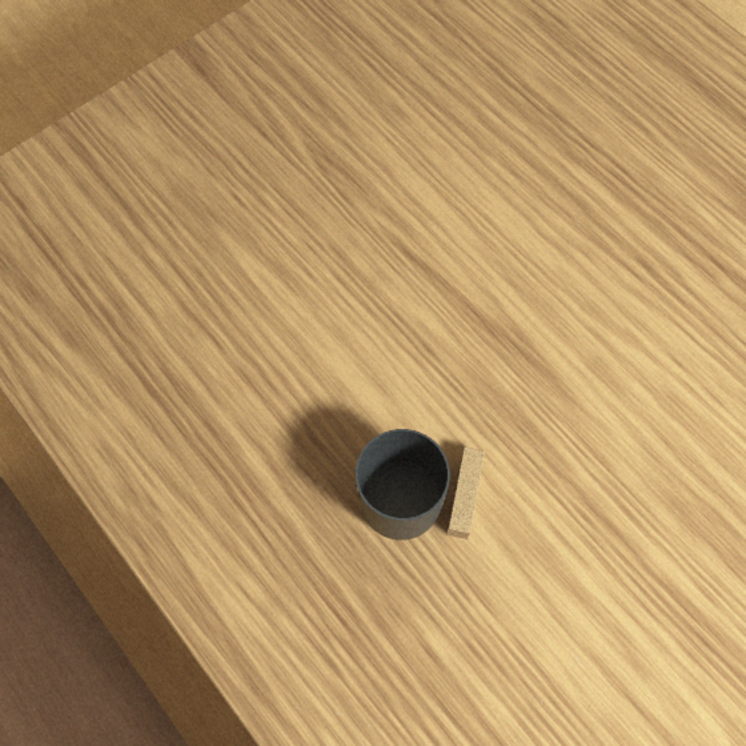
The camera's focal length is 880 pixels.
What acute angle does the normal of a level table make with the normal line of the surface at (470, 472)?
About 0°

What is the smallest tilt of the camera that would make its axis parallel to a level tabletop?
About 68°

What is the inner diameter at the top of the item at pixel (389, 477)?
About 3.5 inches

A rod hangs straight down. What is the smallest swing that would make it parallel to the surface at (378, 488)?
About 90°

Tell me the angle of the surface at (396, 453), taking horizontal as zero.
About 88°

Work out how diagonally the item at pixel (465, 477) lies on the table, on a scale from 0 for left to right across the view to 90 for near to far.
About 77°

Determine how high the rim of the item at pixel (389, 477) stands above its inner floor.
About 3.9 inches

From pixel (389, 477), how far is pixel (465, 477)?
About 3.4 inches

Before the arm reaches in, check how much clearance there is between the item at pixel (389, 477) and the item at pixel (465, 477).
About 0.4 inches

